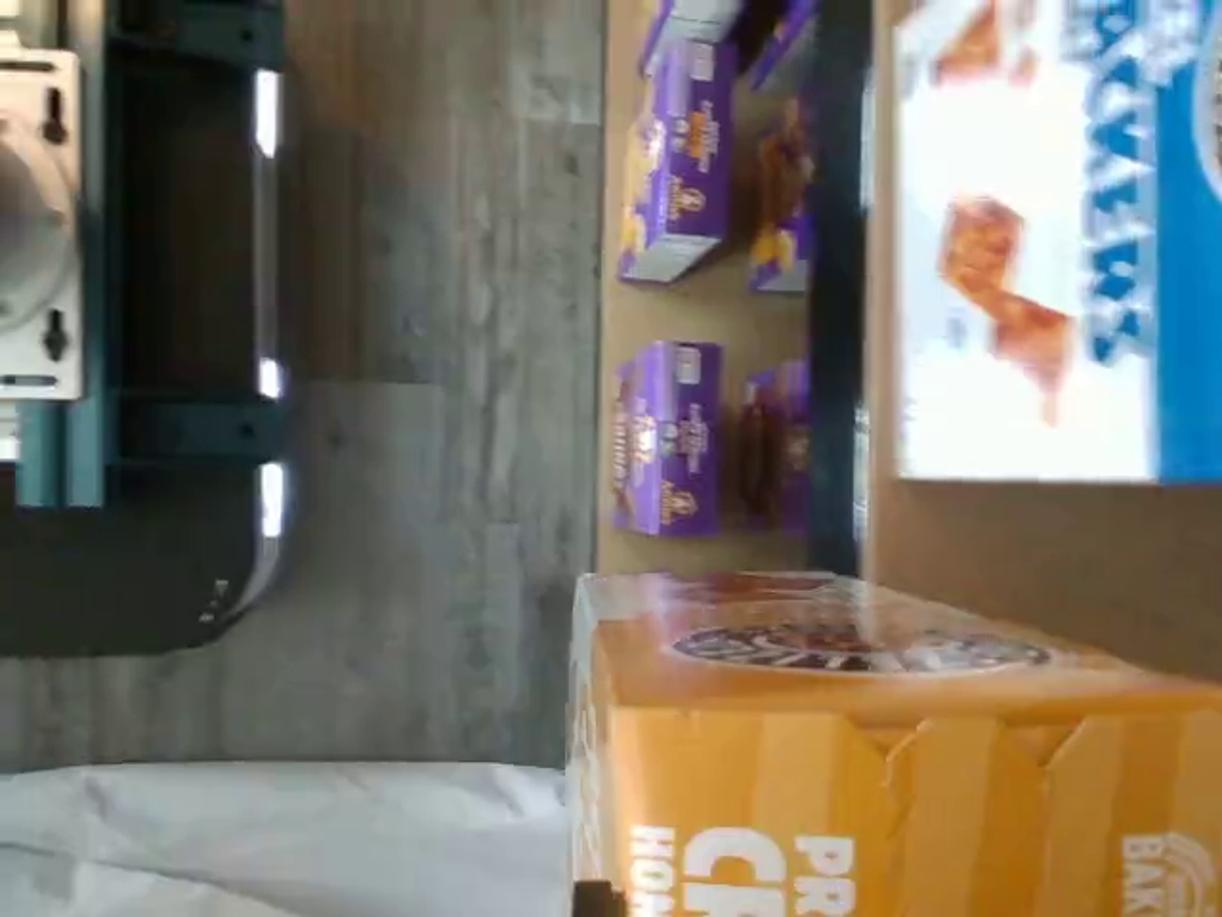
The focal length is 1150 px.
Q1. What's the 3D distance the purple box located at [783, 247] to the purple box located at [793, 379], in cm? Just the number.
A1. 11.7

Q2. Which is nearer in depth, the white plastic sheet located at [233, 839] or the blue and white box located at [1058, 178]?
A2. blue and white box

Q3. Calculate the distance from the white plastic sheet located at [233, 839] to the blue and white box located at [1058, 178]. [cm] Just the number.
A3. 92.9

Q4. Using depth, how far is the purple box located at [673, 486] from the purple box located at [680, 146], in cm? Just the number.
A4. 24.1

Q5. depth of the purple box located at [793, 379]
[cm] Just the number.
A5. 89.1

